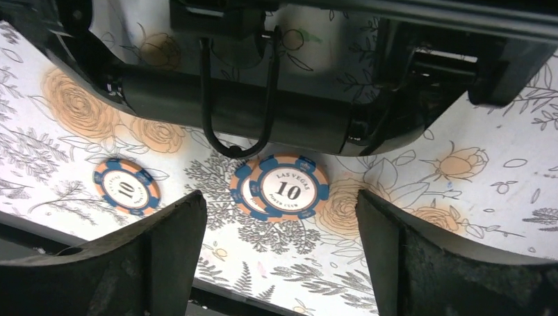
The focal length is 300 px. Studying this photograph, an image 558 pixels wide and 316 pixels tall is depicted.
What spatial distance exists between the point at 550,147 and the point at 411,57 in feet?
0.312

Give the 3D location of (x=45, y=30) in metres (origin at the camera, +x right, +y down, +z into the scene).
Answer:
(-0.072, -0.039, 0.093)

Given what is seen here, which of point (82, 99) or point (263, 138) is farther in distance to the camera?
point (82, 99)

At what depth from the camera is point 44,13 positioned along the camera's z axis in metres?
0.084

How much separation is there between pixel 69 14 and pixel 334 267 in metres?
0.173

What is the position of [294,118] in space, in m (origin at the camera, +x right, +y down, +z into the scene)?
(0.006, -0.014, 0.110)

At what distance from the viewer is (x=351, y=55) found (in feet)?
0.379

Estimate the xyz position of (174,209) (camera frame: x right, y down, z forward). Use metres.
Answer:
(-0.039, 0.019, 0.113)

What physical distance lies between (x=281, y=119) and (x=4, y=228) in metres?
0.253

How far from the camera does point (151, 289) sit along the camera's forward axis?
0.289ft

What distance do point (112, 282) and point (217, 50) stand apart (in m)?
0.074

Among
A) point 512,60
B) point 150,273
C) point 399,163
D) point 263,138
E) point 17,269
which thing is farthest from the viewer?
point 399,163

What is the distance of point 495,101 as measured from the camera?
73 millimetres

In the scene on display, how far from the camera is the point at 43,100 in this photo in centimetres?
15.4

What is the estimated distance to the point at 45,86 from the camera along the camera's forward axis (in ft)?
0.491

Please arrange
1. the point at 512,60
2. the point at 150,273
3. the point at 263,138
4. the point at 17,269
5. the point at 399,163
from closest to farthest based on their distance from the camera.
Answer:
the point at 17,269, the point at 512,60, the point at 150,273, the point at 263,138, the point at 399,163

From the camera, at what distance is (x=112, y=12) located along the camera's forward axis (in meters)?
0.124

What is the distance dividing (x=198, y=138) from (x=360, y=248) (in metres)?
0.108

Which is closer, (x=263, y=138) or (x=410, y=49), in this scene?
(x=410, y=49)

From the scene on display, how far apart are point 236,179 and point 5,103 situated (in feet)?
0.428

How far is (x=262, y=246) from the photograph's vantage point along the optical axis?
0.185 metres

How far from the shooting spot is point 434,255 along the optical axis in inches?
2.84

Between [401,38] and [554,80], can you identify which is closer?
[401,38]
